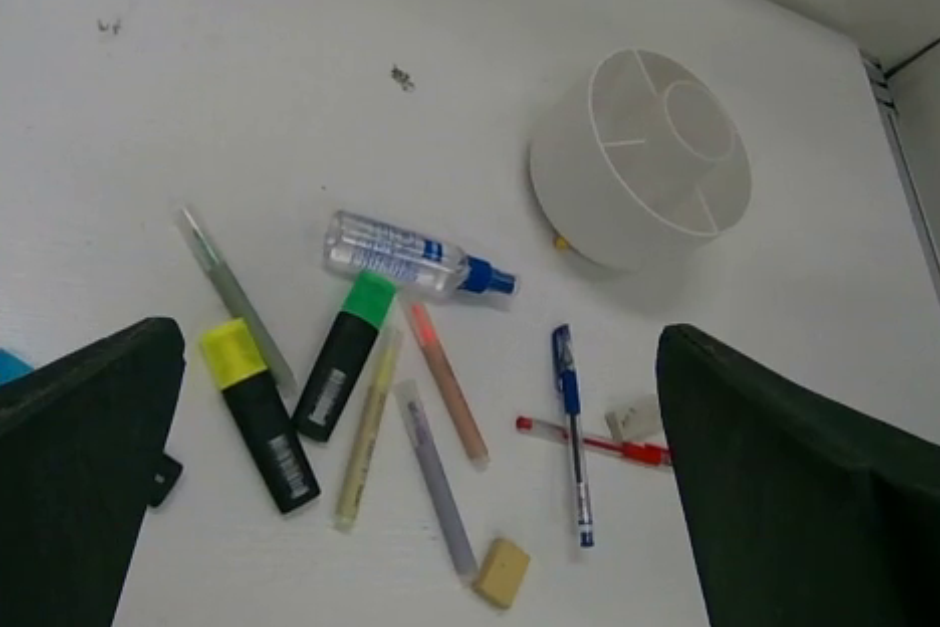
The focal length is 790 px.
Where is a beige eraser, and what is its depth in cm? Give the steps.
Location: (503, 569)
Endpoints: (489, 601), (513, 546)
Span in pixels = sqrt((513 - 489)^2 + (601 - 546)^2) = 60 px
Physical span: about 3.3 cm
Distance = focal length * physical span / span in pixels = 790 * 3.3 / 60 = 43.5 cm
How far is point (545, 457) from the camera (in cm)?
50.2
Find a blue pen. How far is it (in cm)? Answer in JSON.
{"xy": [561, 342], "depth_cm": 53.6}
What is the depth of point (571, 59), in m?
0.670
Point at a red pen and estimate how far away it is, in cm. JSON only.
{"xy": [649, 455], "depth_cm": 53.4}
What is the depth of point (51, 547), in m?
0.101
